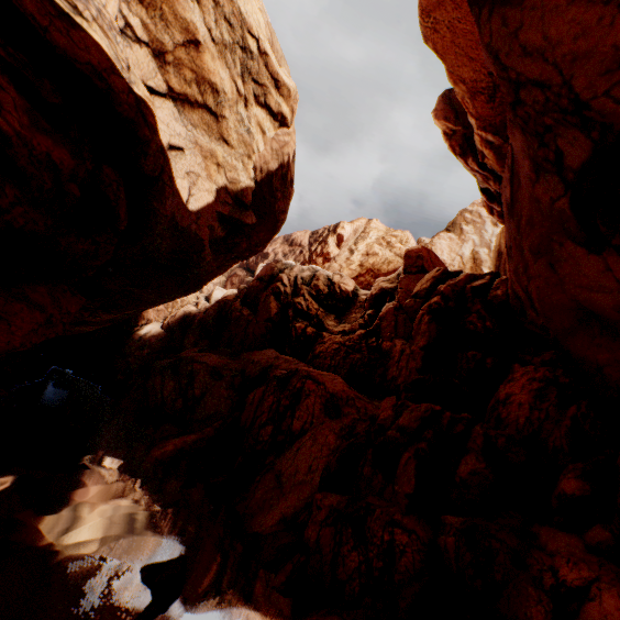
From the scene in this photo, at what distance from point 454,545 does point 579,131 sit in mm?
11175

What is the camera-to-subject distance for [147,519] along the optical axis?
587 inches

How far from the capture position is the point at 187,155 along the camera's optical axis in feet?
52.2

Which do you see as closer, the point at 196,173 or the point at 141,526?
the point at 141,526

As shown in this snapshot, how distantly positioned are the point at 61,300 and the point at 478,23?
1074cm

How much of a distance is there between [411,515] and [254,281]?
26908 mm

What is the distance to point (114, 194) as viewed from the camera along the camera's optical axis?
1049 cm

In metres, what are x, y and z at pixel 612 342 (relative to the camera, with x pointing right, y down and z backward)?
(7.42, 0.79, -8.37)

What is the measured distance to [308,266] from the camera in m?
38.0

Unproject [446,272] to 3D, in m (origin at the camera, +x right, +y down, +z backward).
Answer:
(10.30, -2.84, -26.04)

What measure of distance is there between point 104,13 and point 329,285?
90.6 feet

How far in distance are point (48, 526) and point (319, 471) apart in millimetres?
10669

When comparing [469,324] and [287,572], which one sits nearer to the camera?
[287,572]

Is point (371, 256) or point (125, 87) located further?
point (371, 256)

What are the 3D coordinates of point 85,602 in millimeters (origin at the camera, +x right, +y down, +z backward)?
(-6306, 8244, -10086)

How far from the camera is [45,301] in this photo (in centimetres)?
873

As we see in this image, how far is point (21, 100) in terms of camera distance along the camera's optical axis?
7049mm

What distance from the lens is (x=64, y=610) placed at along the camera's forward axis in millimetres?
9690

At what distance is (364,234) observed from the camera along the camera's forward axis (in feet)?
139

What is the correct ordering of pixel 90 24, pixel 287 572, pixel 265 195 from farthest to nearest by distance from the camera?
1. pixel 265 195
2. pixel 287 572
3. pixel 90 24

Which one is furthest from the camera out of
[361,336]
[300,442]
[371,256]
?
[371,256]

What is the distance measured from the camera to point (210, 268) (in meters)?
20.2

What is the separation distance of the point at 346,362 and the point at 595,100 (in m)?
23.8
